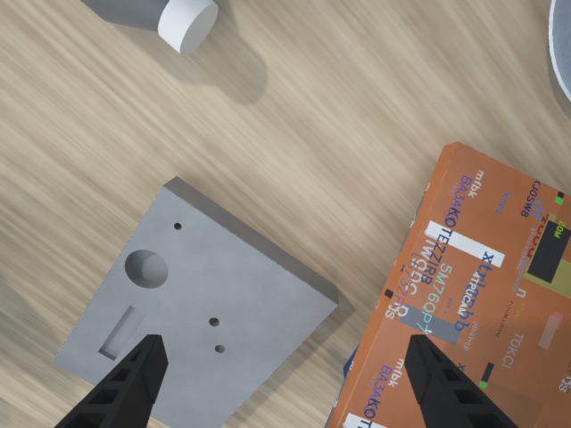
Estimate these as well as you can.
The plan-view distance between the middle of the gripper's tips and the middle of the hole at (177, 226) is 74 mm.
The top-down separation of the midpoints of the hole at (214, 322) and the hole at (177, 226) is 74 mm.
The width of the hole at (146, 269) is 29 mm.
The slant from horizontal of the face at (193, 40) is 90 deg.
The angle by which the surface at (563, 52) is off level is 26 deg.
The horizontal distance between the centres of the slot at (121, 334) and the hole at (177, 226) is 99 mm.
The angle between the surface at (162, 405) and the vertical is 90 deg.
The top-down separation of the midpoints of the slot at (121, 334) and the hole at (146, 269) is 60 mm.
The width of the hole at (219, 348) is 7 mm.
